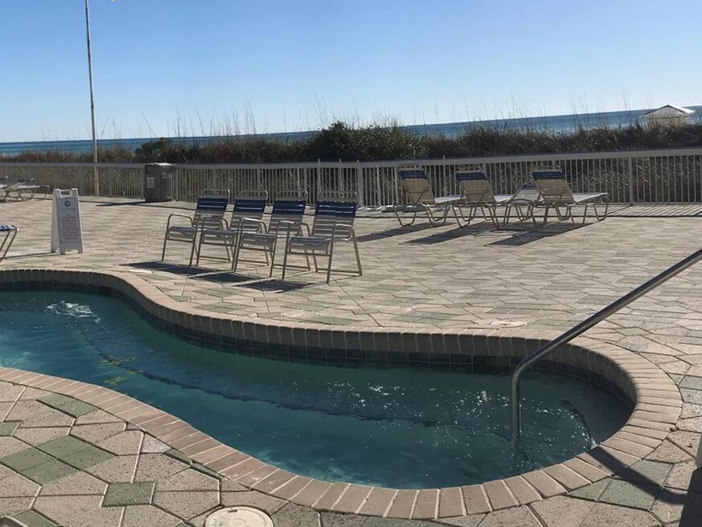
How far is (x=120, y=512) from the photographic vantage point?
305 centimetres

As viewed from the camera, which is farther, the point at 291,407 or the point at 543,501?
the point at 291,407

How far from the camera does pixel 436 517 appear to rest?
2.98 meters

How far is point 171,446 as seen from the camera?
370 centimetres

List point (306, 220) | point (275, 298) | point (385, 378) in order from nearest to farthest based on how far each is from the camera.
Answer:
point (385, 378) → point (275, 298) → point (306, 220)

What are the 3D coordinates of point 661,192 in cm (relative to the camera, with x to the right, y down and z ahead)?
(584, -133, 1540)

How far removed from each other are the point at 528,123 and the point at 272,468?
2183 cm

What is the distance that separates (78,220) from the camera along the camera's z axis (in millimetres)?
10021

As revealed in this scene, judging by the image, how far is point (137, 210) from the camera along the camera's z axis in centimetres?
1616

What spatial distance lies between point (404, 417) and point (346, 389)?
0.60 metres

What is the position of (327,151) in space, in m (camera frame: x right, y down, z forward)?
(-0.64, -3.10, 22.56)

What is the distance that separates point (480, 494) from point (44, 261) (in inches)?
300

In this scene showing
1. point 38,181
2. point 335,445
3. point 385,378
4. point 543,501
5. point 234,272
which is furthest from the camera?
point 38,181

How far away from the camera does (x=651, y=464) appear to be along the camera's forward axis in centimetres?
332

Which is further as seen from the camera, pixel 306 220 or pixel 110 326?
pixel 306 220

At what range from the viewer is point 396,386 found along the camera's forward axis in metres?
5.33

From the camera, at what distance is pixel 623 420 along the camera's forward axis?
4.31 m

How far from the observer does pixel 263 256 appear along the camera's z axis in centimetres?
991

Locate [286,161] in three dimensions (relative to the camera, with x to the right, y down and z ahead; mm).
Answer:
(-1903, -2989, 23688)

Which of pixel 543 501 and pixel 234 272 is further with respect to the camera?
pixel 234 272

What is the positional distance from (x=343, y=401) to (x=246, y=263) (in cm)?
439

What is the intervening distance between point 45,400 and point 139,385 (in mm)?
1296

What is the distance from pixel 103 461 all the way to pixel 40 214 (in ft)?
43.6
